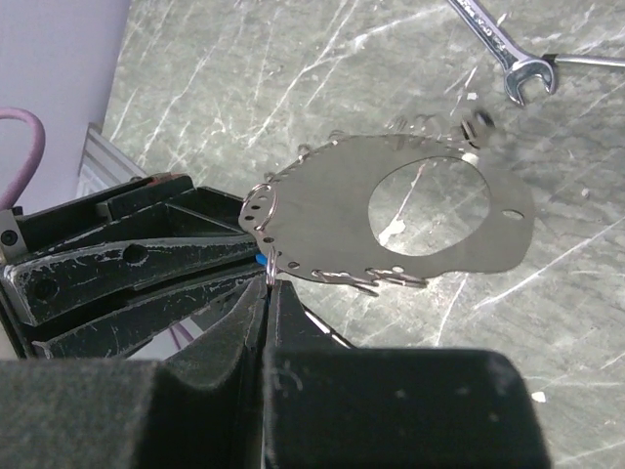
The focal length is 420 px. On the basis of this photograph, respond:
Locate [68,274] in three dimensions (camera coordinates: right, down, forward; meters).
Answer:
(-0.090, 0.015, 0.151)

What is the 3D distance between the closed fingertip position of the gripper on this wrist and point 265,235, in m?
0.026

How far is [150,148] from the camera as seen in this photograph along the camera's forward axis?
0.595 m

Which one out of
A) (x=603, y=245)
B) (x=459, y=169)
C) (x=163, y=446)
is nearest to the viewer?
(x=163, y=446)

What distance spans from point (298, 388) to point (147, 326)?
6.03 inches

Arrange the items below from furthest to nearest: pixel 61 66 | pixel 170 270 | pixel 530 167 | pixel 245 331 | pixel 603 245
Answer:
pixel 61 66 → pixel 530 167 → pixel 603 245 → pixel 170 270 → pixel 245 331

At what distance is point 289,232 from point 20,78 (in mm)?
586

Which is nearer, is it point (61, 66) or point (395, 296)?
point (395, 296)

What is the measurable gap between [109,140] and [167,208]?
53.8 centimetres

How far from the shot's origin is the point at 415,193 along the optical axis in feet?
1.251

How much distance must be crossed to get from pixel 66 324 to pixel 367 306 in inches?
11.87

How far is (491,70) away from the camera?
338 millimetres

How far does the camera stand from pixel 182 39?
0.537 metres

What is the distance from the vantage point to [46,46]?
556 millimetres

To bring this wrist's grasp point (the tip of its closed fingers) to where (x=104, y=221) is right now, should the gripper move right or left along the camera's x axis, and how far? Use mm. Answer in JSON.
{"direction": "left", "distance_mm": 81}

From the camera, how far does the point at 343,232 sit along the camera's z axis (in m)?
0.173

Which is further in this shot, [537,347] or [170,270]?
[537,347]

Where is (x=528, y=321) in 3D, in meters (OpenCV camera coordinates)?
(0.169, 0.068, 0.339)

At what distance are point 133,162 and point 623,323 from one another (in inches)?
23.78

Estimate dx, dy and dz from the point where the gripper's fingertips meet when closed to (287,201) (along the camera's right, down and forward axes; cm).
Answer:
(0.3, -3.1, 2.6)

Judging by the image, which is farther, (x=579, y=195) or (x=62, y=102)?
(x=62, y=102)

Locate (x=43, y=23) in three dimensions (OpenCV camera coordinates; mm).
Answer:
(-359, -281, 540)

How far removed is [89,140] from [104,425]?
76.3 cm

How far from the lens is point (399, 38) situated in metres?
0.377

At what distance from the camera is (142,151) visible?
1.994 ft

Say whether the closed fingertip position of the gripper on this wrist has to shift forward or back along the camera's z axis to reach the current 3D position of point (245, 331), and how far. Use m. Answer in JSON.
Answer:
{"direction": "back", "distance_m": 0.058}

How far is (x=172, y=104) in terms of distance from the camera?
0.560m
